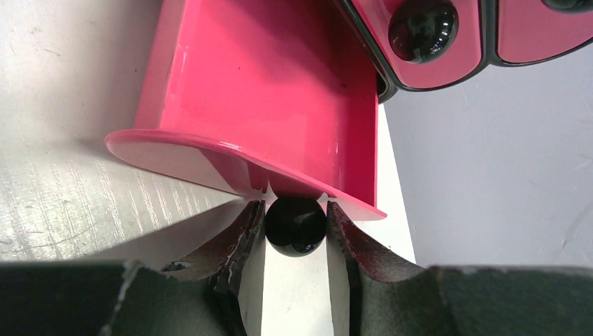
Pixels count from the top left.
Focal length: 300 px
Q: Tell me the distance from the viewpoint to the surface at <410, 171>.
A. 52 centimetres B. 28 centimetres
A: A
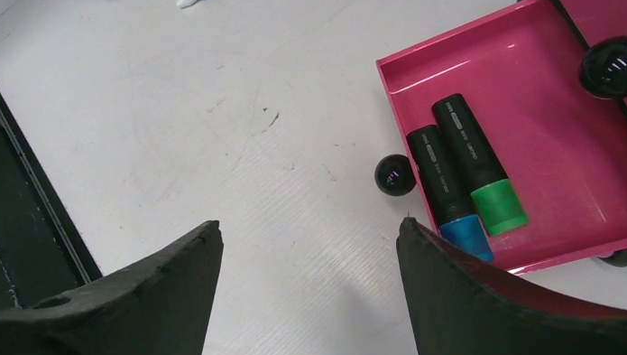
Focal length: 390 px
Q: Tell me the distance from the viewpoint to the surface at <624, 29>.
A. 10 centimetres B. 19 centimetres C. 14 centimetres
A: B
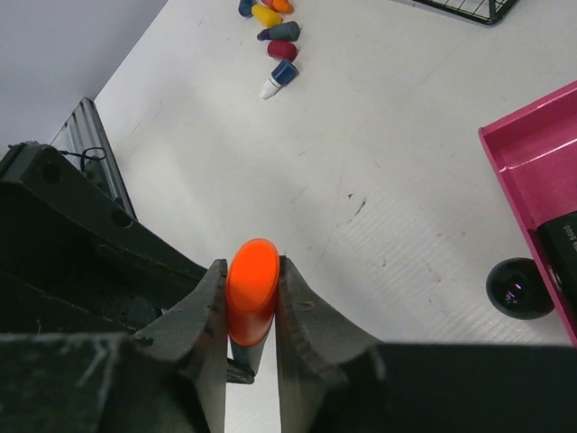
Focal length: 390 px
Q: Tell me the distance from the viewpoint to the surface at <394, 255>.
A. 32 centimetres B. 105 centimetres C. 58 centimetres D. 190 centimetres
A: A
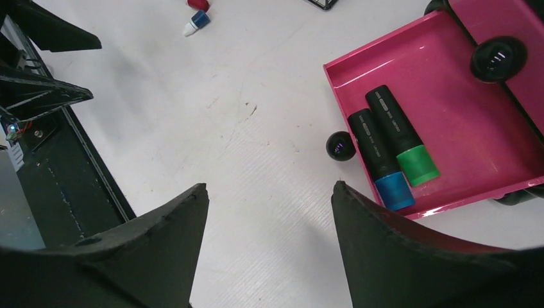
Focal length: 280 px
Q: Tell me the distance from the viewpoint to the surface at <7, 233>.
A. 47 centimetres B. 19 centimetres C. 73 centimetres D. 30 centimetres
A: A
